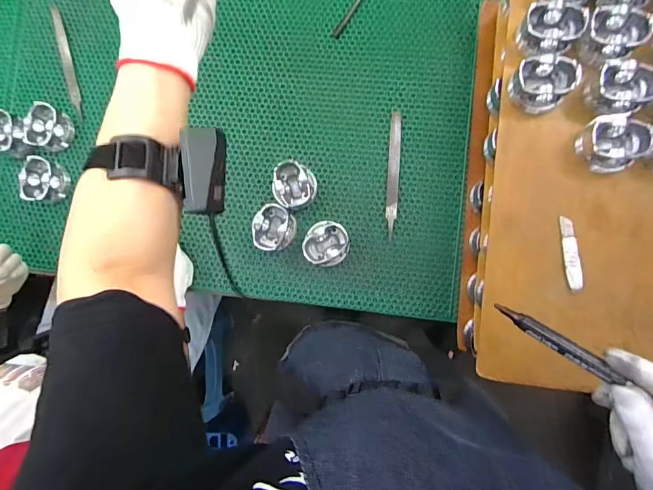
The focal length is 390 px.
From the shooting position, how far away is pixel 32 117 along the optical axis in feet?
2.409

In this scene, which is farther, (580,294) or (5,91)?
(5,91)

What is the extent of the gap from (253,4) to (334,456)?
805 mm

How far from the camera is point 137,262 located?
0.951ft

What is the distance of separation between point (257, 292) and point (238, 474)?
0.510 metres

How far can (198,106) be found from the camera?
29.25 inches

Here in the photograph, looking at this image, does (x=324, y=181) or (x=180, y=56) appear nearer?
(x=180, y=56)

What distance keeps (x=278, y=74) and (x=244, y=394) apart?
1.061 metres

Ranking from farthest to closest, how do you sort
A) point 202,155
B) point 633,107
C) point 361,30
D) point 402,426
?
point 361,30 → point 633,107 → point 202,155 → point 402,426

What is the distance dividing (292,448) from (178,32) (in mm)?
342

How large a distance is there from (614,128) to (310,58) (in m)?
0.518

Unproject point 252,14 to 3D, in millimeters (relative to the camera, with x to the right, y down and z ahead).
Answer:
(-145, -451, 757)

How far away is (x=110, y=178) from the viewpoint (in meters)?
0.298

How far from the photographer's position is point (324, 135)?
0.734 m

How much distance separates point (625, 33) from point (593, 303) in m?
0.398

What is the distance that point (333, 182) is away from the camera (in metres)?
0.726

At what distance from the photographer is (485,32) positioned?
700 millimetres

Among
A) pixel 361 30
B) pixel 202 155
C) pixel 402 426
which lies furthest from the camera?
pixel 361 30

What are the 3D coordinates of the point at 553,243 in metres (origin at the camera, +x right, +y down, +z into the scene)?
(0.339, -0.003, 0.579)

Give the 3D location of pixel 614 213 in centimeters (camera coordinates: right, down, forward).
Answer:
(43.3, -4.7, 58.2)

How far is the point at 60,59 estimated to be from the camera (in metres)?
0.794

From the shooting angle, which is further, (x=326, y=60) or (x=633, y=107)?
(x=326, y=60)

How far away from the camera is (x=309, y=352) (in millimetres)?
606
